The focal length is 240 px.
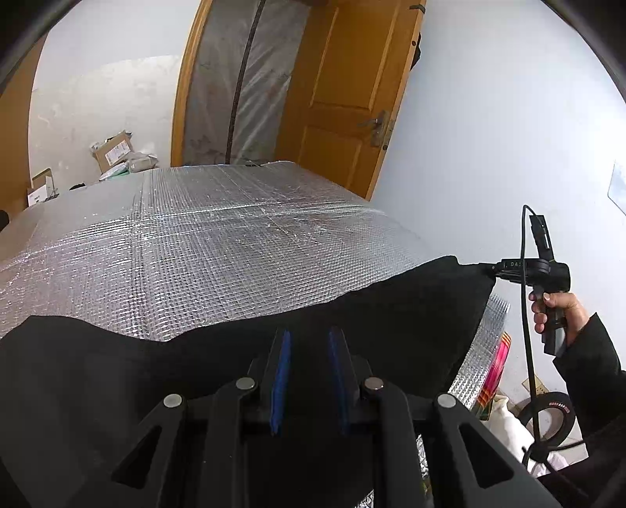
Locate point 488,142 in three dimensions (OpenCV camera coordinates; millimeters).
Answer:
(730, -540, 672)

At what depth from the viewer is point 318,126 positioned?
123.5cm

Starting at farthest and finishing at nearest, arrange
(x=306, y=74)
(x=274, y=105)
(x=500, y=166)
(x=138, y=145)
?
(x=274, y=105) > (x=306, y=74) > (x=138, y=145) > (x=500, y=166)

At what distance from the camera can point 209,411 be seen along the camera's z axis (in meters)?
0.065

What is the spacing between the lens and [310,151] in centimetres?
135.2

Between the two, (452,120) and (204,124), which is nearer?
(452,120)

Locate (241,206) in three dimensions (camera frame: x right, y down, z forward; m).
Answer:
(-0.117, -0.113, 0.383)

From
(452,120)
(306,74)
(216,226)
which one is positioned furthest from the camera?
(306,74)

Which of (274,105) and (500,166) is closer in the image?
(500,166)

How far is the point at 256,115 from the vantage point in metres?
1.460

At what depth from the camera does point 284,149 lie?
160.4 centimetres

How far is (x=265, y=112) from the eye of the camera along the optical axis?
1.480 m

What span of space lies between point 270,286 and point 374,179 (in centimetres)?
96.4

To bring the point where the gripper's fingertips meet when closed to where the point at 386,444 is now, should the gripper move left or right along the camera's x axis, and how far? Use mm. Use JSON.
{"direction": "right", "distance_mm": 20}

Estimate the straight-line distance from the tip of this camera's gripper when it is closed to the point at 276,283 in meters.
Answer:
0.128

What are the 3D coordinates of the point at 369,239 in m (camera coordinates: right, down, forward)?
(0.096, -0.056, 0.384)

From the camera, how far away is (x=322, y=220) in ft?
1.324

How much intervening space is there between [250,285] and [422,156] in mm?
1094

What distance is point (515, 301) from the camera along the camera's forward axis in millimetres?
724

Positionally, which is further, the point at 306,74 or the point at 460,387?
the point at 306,74

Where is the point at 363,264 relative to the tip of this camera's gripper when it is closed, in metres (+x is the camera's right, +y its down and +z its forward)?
(0.071, -0.048, 0.188)

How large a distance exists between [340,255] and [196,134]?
1.569 metres

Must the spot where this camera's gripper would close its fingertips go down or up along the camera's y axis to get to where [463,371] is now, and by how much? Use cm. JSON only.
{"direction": "down", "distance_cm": 6.5}

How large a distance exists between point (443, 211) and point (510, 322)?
1.935 feet

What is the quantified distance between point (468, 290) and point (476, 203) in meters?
0.784

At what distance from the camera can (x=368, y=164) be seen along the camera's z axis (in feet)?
3.311

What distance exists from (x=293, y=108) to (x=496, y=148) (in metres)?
1.337
